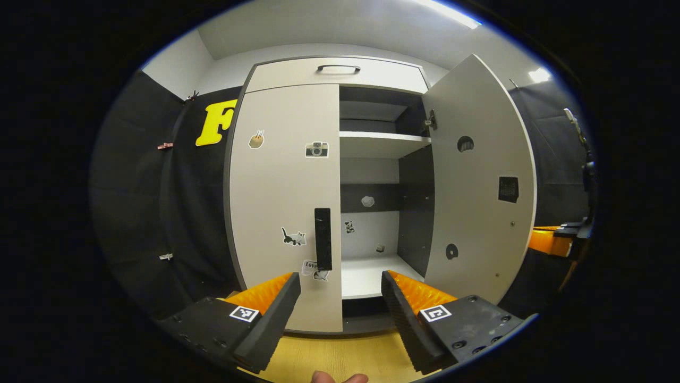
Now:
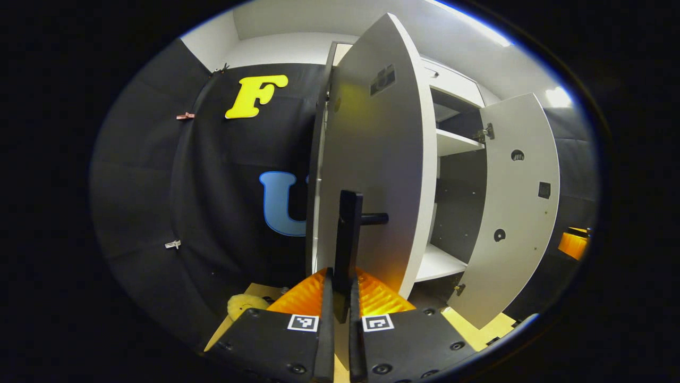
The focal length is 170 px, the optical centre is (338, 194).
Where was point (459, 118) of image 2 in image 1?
[405, 115]
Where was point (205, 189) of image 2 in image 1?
[188, 210]
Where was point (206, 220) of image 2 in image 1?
[191, 236]
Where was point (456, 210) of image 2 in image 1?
[411, 216]
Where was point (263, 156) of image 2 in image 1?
hidden
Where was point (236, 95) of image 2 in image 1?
[203, 123]
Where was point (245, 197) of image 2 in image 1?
[218, 215]
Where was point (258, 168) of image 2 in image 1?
hidden
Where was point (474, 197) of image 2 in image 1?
[424, 201]
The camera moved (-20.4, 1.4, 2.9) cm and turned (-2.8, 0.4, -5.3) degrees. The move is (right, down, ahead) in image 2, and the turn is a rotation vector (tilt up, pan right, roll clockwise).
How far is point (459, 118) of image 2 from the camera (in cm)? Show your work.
Match in image 1: (405, 115)
Lens distortion: too large to triangulate
Depth by eye ≈ 47.4 cm
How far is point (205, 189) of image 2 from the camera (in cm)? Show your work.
Match in image 1: (188, 210)
Lens distortion: too large to triangulate
Depth by eye ≈ 60.8 cm
